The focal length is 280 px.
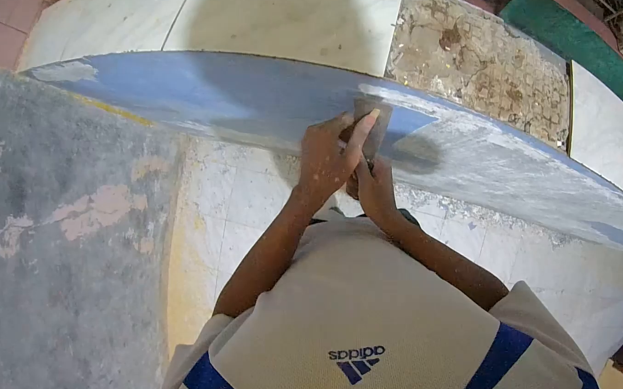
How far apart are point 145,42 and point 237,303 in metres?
0.407

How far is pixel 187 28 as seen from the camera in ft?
1.031

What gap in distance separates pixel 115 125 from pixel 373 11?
1055 mm

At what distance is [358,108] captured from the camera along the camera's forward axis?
34.6cm

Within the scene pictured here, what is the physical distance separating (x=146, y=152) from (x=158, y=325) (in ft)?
3.632

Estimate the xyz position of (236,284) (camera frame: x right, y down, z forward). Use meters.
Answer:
(-0.114, 0.130, 0.396)

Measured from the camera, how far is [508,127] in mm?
303

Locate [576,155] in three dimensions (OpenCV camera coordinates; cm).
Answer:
(38.6, -7.2, 27.9)

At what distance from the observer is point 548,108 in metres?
0.290

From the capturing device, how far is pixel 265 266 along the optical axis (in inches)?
14.86

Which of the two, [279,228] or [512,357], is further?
[279,228]

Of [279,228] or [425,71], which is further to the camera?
[279,228]

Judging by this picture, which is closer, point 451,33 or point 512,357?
point 512,357

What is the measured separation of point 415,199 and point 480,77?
126.8 centimetres

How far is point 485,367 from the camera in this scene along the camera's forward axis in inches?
5.89

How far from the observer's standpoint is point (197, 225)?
159.3cm

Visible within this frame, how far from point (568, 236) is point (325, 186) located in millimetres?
2134

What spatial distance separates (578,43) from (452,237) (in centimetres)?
175.0

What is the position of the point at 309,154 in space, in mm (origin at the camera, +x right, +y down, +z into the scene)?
(-3, -53, 374)

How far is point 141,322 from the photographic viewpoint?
127.4 cm

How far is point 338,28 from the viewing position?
30.0 cm
